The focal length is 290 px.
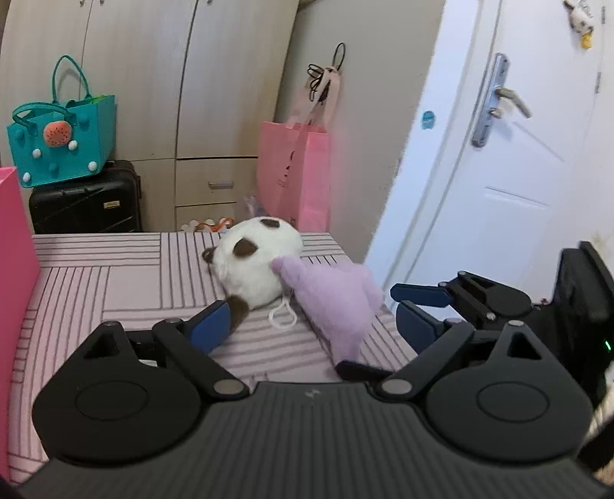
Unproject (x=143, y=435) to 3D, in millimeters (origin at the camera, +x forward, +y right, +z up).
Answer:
(36, -31, -37)

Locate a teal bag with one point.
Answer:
(61, 142)

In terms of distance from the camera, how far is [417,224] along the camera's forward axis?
57.7 centimetres

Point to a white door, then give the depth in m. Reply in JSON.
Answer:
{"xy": [499, 173], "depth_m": 0.588}

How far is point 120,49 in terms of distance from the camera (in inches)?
22.47

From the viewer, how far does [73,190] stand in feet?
1.818

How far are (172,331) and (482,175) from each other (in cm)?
68.1

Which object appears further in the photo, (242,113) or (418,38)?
(242,113)

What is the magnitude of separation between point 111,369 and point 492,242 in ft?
2.990

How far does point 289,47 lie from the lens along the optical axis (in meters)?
0.877

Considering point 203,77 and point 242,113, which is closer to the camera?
point 203,77

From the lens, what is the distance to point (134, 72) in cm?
64.2

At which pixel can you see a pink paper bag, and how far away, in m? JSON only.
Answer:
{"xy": [296, 173], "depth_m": 0.672}

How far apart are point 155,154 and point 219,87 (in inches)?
12.02

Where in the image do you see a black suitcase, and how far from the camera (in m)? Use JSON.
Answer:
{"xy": [85, 207], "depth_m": 0.588}

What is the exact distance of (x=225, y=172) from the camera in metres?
1.010

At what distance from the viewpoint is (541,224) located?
2.774 feet

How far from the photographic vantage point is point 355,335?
21.3 centimetres

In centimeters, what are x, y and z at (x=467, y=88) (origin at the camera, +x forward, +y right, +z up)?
(43.0, 29.9, 28.4)

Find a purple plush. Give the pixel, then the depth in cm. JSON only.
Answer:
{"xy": [334, 303], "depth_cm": 21.4}

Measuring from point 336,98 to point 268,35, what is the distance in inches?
16.65

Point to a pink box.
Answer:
(15, 250)

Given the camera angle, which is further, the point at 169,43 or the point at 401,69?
the point at 169,43
